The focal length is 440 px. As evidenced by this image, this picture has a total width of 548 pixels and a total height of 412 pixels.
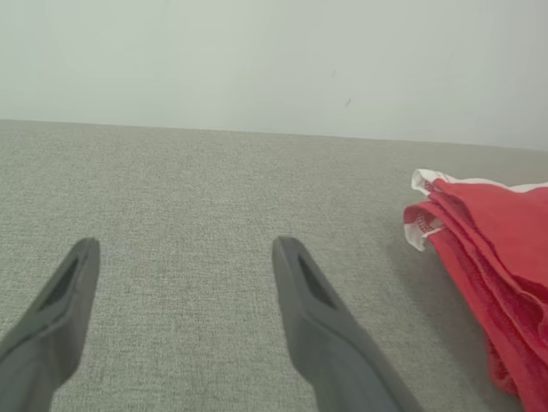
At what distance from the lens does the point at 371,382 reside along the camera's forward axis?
71 mm

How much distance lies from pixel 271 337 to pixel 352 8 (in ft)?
1.758

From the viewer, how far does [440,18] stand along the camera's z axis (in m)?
0.664

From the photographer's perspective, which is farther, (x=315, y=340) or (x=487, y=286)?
(x=487, y=286)

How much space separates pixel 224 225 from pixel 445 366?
15.5 centimetres

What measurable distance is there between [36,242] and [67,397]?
114mm

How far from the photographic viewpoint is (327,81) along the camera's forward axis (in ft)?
2.192

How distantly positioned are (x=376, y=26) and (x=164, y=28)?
11.56 inches

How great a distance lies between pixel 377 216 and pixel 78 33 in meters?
0.467

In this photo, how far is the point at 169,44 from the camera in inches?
23.24

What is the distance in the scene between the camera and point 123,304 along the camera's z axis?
22.2 centimetres

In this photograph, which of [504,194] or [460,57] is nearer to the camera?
[504,194]

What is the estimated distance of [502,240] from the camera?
0.864ft

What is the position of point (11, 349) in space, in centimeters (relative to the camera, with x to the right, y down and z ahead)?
(-4.4, 2.4, 6.3)

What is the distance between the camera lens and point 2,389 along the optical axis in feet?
0.184

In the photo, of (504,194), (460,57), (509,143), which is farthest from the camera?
(509,143)

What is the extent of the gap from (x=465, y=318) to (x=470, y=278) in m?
0.036

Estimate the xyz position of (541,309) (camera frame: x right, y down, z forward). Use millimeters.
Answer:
(125, 49, 224)

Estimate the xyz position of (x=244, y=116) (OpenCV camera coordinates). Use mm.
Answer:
(-46, -136, 663)

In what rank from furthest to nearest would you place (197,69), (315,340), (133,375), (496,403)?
(197,69)
(496,403)
(133,375)
(315,340)

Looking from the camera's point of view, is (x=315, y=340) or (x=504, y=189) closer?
(x=315, y=340)

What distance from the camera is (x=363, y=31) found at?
2.125 feet

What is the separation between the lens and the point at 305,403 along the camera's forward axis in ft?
0.661
